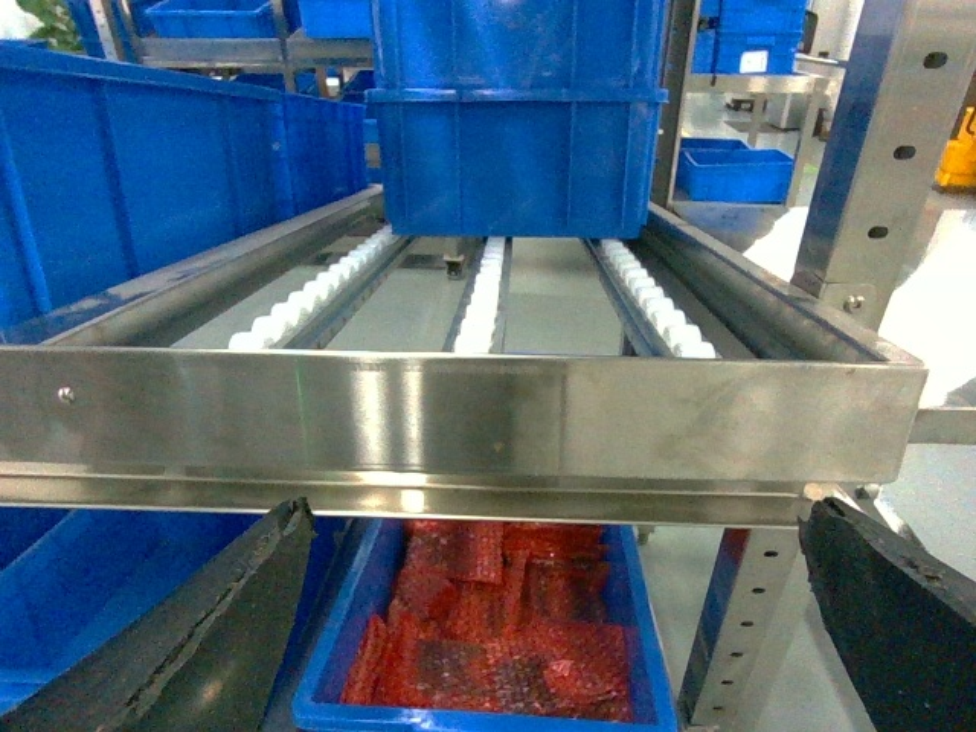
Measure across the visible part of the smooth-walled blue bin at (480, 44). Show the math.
Real size ≈ 31.5 cm
Opposite edges: (375, 44), (661, 44)
Size in pixels = 661 - 375 = 286 px
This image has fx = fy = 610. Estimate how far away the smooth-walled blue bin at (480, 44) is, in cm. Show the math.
Distance from the camera = focal length × real size / size in pixels = 610 × 31.5 / 286 = 67.2 cm
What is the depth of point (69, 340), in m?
0.346
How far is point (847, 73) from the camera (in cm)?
38.3
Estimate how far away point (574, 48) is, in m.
0.675
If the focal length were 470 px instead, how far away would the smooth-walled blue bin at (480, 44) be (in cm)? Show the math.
Distance from the camera = focal length × real size / size in pixels = 470 × 31.5 / 286 = 51.8 cm
